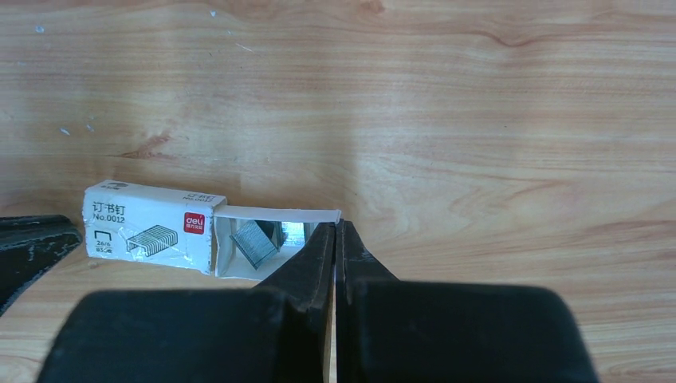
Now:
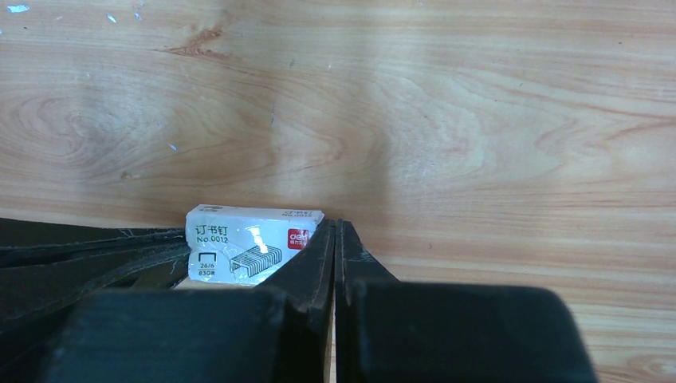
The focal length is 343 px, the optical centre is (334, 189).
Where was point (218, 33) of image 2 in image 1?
[166, 138]
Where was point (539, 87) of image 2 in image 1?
[446, 164]
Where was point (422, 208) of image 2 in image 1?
hidden
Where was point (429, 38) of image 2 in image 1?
[351, 132]
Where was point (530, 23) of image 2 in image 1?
[433, 115]
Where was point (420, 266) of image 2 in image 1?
hidden
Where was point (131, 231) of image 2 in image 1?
moved
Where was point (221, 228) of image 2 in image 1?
moved
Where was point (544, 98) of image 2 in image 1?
[452, 172]
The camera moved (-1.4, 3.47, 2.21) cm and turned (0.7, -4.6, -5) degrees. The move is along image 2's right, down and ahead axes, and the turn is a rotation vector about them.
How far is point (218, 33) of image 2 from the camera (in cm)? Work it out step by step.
Same point in image 1: (166, 138)
Lens distortion: small
With the camera's turn undone = (166, 138) rotated by (-0.7, 4.6, 5) degrees = (204, 131)
Parallax in y = 131 - 33 = 98 px
Pixels from centre = 131 - 189 = -58 px
Depth = (focal length · move down - pixels from centre · move ahead) / parallax = (343 · 3.47 - (-58) · 2.21) / 98 = (1190.21 - (-128.18)) / 98 = 1318.39 / 98 = 13.5 cm
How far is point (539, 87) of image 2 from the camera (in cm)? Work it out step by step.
Same point in image 1: (446, 164)
Lens distortion: small
With the camera's turn undone = (446, 164) rotated by (-0.7, 4.6, 5) degrees = (479, 179)
Parallax in y = 179 - 87 = 92 px
Pixels from centre = 179 - 189 = -10 px
Depth = (focal length · move down - pixels from centre · move ahead) / parallax = (343 · 3.47 - (-10) · 2.21) / 92 = (1190.21 - (-22.1)) / 92 = 1212.31 / 92 = 13.2 cm
